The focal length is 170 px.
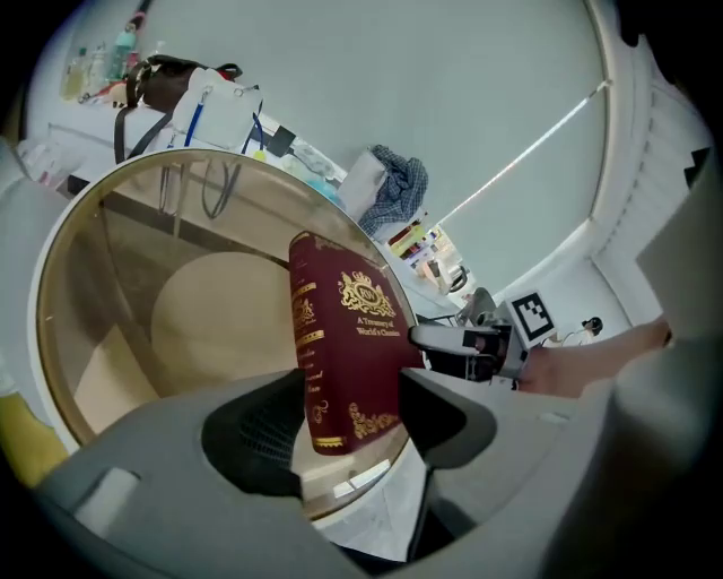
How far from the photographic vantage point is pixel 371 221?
1.955 feet

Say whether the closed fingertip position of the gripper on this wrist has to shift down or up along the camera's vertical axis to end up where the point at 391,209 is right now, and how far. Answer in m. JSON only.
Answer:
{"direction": "up", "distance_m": 0.331}

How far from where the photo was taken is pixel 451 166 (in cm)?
65.5

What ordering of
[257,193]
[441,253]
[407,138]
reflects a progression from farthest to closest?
[441,253]
[407,138]
[257,193]

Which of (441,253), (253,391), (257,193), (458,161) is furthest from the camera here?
(441,253)

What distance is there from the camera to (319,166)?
507 millimetres

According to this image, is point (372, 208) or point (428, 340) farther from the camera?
point (372, 208)

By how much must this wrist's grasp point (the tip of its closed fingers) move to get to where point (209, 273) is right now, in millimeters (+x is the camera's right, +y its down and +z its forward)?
(-385, -87, 232)

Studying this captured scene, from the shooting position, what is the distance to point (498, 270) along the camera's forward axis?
1.473 meters

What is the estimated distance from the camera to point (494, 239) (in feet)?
3.570

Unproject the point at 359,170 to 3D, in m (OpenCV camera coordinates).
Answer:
(-0.005, -0.422, 0.548)

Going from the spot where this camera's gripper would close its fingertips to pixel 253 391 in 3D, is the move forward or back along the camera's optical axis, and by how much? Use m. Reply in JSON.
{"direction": "back", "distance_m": 0.042}

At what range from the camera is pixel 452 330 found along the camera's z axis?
185 millimetres

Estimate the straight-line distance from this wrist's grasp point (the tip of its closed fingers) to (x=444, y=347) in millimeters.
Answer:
117

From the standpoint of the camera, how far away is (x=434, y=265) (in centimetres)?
110.3

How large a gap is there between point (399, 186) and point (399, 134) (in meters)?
0.232

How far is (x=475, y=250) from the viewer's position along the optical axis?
1.151m

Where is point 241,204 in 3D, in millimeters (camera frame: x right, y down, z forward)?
(-348, -240, 407)

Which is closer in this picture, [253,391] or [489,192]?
[253,391]

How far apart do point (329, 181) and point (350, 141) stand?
7.07 inches

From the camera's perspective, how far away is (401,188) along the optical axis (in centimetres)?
57.7

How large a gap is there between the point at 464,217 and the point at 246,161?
1.080m

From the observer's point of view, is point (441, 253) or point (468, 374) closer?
point (468, 374)

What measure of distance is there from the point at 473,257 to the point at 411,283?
0.664 metres

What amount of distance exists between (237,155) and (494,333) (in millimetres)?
560

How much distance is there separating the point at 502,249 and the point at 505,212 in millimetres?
424

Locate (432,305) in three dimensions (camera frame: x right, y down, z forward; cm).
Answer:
(59.1, 16.1, 135.9)
